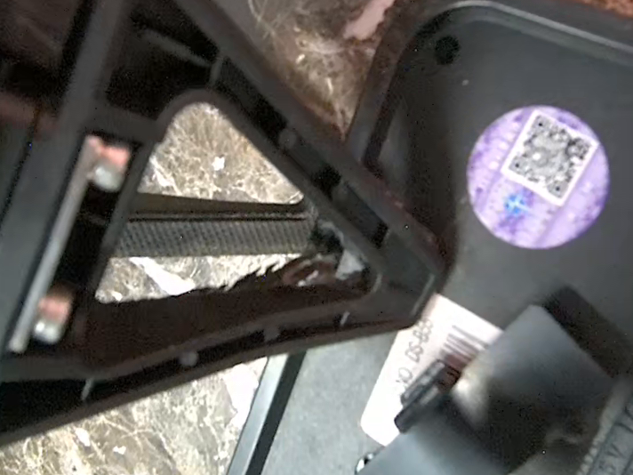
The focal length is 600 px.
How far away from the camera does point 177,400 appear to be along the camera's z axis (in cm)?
19.9

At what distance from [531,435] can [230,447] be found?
0.346 feet

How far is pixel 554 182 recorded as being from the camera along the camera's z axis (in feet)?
0.344

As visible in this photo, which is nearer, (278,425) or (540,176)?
(540,176)

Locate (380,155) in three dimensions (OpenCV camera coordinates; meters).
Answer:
(0.012, -0.015, 0.117)

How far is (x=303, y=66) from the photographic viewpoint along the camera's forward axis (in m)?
0.163

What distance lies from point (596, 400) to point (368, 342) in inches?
1.65

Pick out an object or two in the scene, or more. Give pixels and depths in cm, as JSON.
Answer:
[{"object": "purple sticker", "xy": [538, 176], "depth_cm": 10.6}]

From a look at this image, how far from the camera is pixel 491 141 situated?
108mm

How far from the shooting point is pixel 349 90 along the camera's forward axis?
0.517 ft

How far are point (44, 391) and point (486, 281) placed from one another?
7.6 cm

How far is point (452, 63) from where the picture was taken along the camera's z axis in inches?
4.30

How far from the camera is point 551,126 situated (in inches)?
4.08

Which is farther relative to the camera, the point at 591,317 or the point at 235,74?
the point at 591,317

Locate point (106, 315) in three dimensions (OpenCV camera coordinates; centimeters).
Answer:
(-3.2, 1.1, 9.1)

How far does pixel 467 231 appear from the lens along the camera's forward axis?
0.113 m

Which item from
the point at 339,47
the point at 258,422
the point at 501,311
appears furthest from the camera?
the point at 339,47

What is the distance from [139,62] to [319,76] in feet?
0.316
